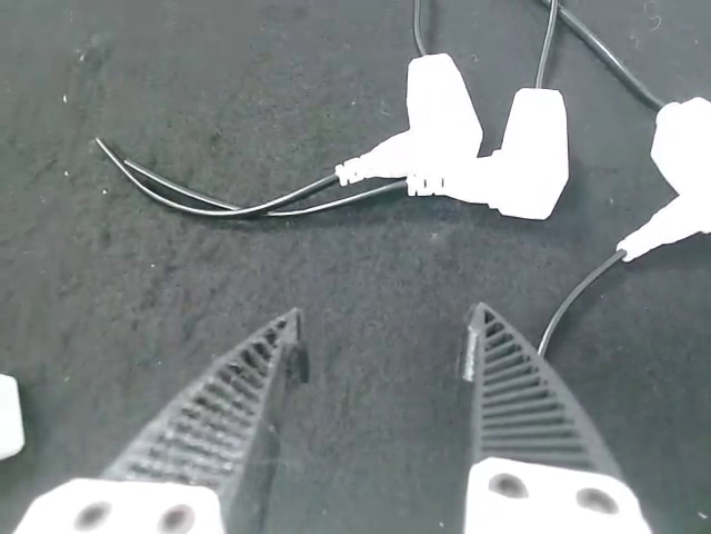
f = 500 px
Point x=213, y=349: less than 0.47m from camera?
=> Yes
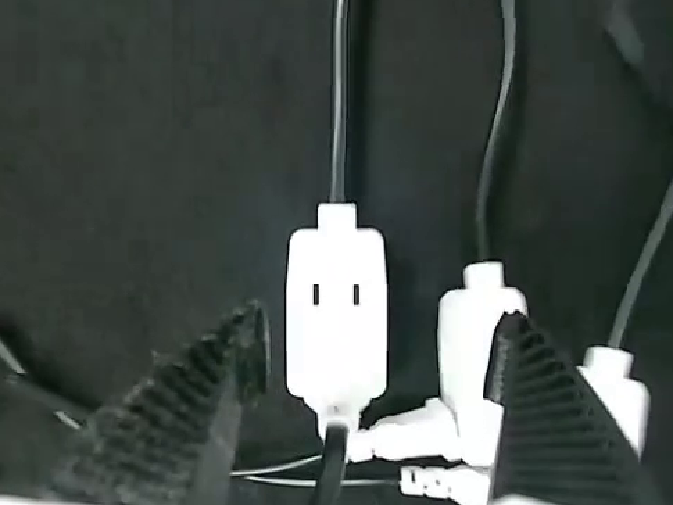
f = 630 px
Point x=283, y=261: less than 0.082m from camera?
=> No
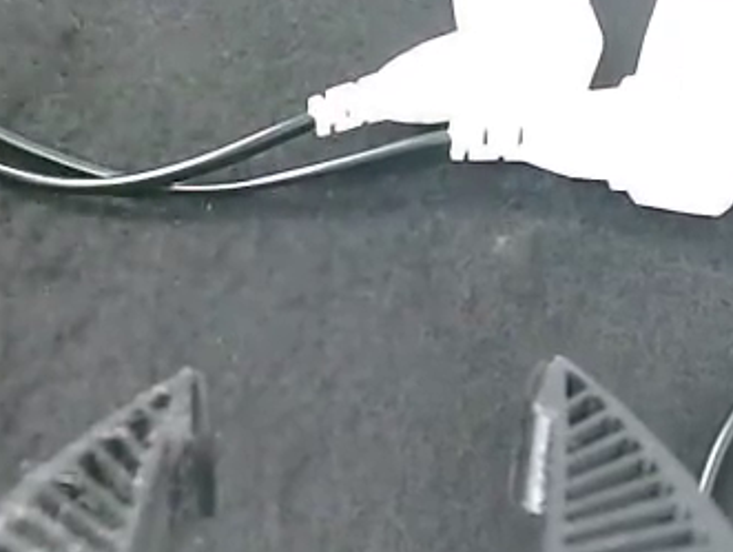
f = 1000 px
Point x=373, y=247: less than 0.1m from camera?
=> No
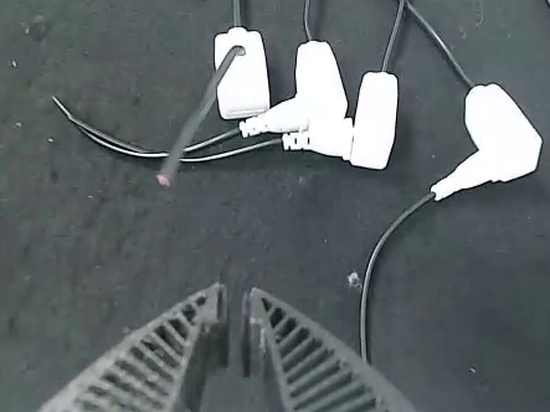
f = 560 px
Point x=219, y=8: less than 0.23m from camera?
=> No
